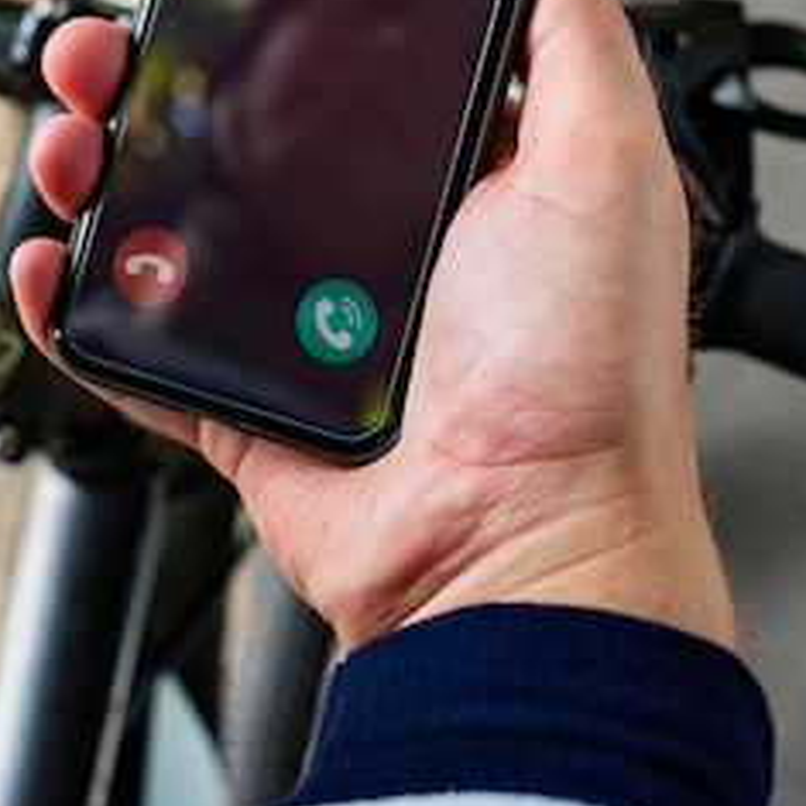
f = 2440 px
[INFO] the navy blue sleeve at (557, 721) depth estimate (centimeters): 54.5
